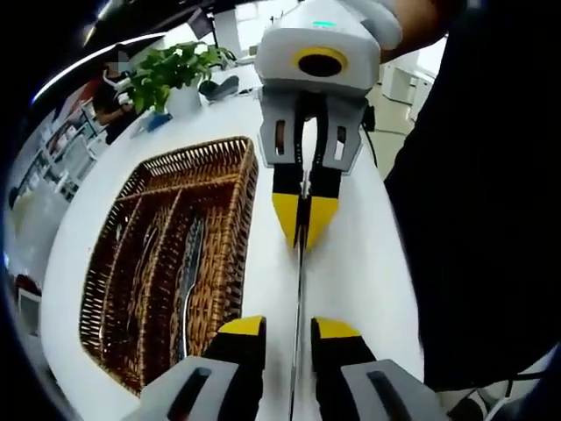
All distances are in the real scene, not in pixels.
How far are pixel (x=236, y=216) and pixel (x=403, y=124) from each other?
Answer:
Close to 254.2 centimeters.
Pixel (x=403, y=124) — depth?
Answer:
178.3 centimeters or so.
In the actual world, pixel (x=135, y=222) is how far from pixel (x=248, y=107)?
Answer:
That's roughly 43.4 centimeters.
How distant is pixel (x=391, y=214) from pixel (x=162, y=99)?
Answer:
It comes to 71.3 centimeters.
depth check: pixel (x=259, y=335) beyond pixel (x=135, y=222)?
Answer:
No
Which would the camera see as farther away: pixel (x=248, y=107) or pixel (x=236, y=216)?
Answer:
It would be pixel (x=248, y=107).
From where the camera is, is pixel (x=162, y=99) the more distant one compared to pixel (x=391, y=214)?
Answer:
Yes
